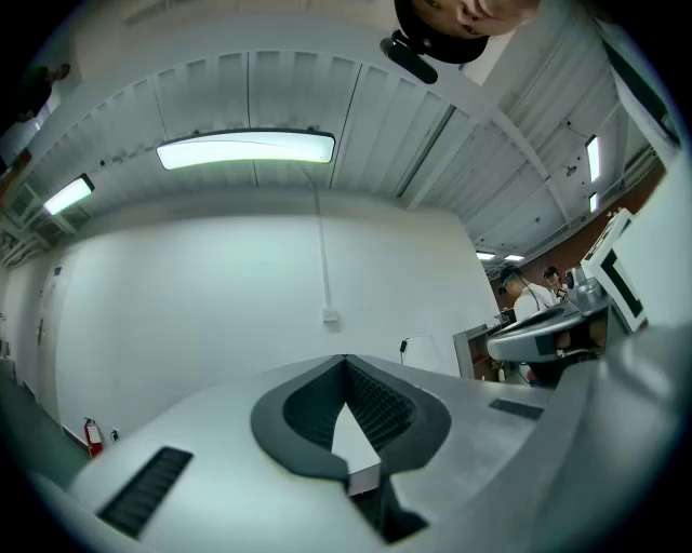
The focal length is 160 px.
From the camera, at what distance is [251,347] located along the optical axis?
0.815 meters

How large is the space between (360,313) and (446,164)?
1630 millimetres

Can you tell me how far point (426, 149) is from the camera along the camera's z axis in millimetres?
1326

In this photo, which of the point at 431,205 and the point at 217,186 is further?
the point at 431,205

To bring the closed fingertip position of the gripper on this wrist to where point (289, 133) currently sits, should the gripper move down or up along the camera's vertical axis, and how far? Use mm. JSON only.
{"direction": "up", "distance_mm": 863}

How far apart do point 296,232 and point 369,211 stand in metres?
0.759

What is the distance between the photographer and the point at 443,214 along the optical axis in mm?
1981

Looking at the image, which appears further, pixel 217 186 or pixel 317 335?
pixel 217 186

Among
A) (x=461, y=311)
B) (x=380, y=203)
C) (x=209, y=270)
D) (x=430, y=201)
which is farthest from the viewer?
(x=430, y=201)

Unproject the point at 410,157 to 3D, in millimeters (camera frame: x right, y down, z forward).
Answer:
(653, -1214, 1389)

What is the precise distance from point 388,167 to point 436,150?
54.3cm

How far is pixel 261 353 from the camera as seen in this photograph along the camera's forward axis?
2.673 ft

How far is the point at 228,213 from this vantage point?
3.713ft

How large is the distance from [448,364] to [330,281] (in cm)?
112.0

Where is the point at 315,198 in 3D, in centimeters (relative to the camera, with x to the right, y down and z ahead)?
(-29.3, -73.1, 143.6)

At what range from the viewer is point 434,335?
1143 mm

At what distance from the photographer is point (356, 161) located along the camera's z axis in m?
1.362

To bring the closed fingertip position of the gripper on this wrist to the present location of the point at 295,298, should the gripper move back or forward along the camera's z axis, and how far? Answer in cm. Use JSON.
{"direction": "forward", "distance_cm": 89.4}

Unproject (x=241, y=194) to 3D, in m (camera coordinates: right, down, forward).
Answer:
(-0.946, -0.732, 1.241)

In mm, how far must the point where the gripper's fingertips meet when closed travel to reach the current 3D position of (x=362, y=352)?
961

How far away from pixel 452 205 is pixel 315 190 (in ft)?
6.483

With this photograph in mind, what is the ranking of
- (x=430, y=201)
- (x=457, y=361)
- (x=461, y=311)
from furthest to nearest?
(x=430, y=201) > (x=461, y=311) > (x=457, y=361)

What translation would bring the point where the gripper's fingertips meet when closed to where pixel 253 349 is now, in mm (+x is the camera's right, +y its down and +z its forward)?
(-537, 369, 703)

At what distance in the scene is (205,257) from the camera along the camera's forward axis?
0.939 metres

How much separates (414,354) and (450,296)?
2.967 ft

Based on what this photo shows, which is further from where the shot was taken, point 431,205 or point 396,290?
point 431,205

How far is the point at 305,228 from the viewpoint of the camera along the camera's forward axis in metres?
1.254
